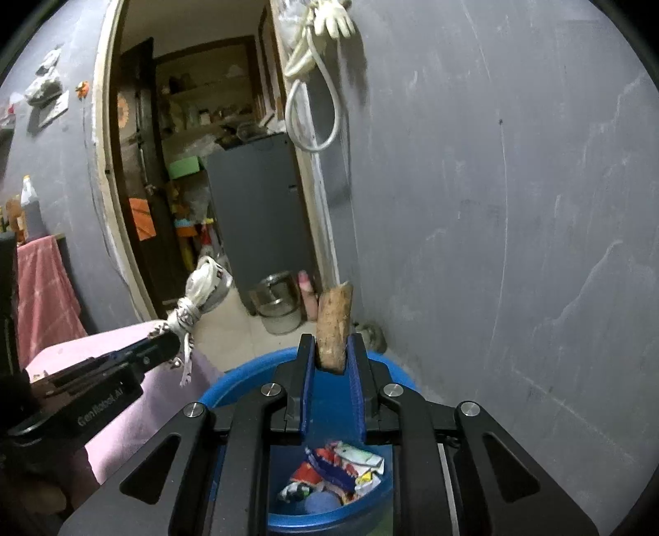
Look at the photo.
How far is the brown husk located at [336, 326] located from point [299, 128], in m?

Around 0.810 m, point to point.

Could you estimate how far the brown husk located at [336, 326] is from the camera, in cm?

I'd estimate 12.4 cm.

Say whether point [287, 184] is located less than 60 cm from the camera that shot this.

no

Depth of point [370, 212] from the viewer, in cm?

It's 76.8 cm away.

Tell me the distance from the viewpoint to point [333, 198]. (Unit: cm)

Estimated at 85.4 cm.

